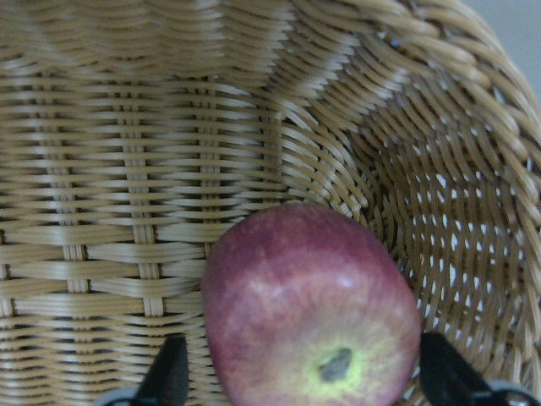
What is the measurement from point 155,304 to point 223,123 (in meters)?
0.089

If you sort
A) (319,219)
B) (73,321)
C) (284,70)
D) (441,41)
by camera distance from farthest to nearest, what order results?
1. (73,321)
2. (284,70)
3. (319,219)
4. (441,41)

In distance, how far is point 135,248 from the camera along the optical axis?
17.7 centimetres

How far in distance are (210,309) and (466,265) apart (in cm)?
10.7

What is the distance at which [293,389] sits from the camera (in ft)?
0.406

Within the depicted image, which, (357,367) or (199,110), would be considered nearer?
(357,367)

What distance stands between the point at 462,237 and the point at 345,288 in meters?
0.071

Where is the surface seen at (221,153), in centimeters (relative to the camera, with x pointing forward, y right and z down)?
(17.5, -2.2, -2.2)

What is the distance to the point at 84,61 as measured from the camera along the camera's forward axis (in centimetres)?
15.6

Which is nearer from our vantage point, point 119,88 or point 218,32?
point 218,32

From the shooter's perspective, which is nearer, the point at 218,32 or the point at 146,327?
the point at 218,32

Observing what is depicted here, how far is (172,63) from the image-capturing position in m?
0.158

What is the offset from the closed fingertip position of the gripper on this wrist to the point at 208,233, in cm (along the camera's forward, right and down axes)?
(2.0, -4.1, -4.4)

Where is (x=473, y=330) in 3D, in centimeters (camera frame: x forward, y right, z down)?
(16.1, 8.3, 5.2)

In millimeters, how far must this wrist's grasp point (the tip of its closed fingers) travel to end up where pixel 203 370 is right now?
62

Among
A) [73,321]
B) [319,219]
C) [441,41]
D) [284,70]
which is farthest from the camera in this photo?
[73,321]

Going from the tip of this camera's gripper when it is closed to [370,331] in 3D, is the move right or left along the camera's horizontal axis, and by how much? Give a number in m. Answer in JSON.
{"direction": "right", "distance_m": 0.019}

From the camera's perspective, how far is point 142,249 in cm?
17.7

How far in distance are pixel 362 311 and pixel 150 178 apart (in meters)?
0.108

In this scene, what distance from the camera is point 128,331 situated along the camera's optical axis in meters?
0.185

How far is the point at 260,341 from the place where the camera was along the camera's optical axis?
120 mm

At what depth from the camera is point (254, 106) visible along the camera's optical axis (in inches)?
6.96

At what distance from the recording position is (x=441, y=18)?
0.356 ft

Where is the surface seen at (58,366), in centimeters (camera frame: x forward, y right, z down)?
(18.4, -10.0, 7.7)

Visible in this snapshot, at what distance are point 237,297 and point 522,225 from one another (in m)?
0.100

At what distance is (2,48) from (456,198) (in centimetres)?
18.4

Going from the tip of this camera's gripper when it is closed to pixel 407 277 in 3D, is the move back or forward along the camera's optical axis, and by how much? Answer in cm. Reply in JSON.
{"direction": "forward", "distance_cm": 3.3}
